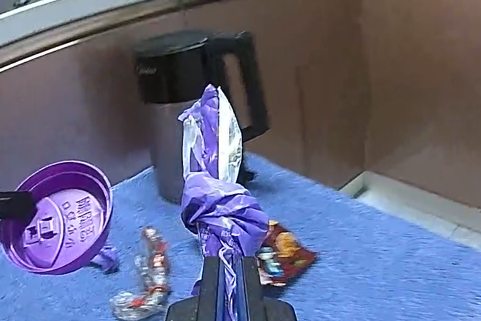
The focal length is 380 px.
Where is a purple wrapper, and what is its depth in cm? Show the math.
Pixel: (228, 219)
Edges: (187, 227), (256, 202)
Size in pixels = √((256 − 187)² + (227 − 202)²) = 73 px
Physical size ≈ 3.1 cm
Depth = focal length × physical size ÷ size in pixels = 380 × 3.1 ÷ 73 = 16.1 cm
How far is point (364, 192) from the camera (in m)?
1.273
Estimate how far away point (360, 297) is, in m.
0.367
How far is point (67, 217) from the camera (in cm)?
24.0
